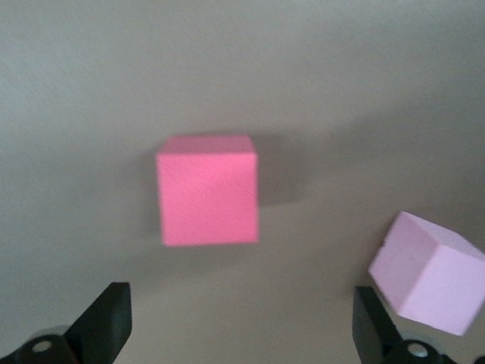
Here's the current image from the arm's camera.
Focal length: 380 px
0.04 m wide hole, the red block located at x=208, y=189 pass or not
(Y/N)
Answer:
N
Please estimate how far the pink block located at x=434, y=273 lies from the red block located at x=208, y=189. Answer in m. Leave out the unit.
Answer:
0.167
